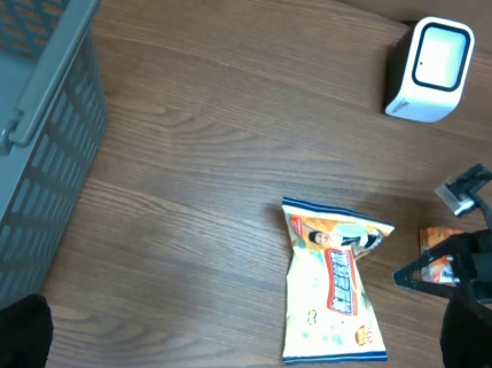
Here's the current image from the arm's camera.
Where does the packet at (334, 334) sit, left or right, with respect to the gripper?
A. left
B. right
B
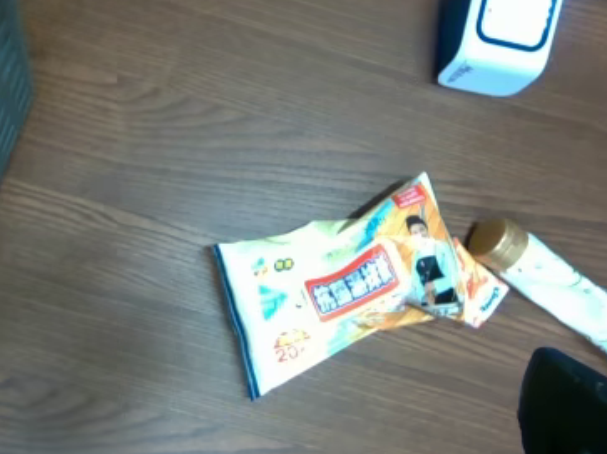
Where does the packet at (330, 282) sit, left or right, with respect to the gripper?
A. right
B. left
A
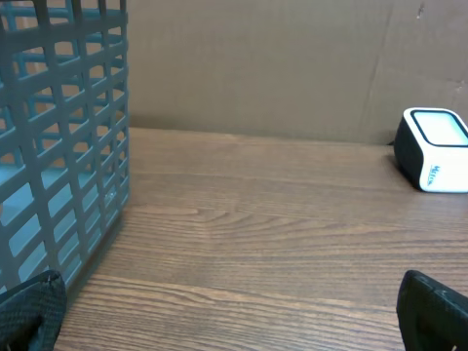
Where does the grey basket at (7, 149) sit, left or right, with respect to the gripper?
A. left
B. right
A
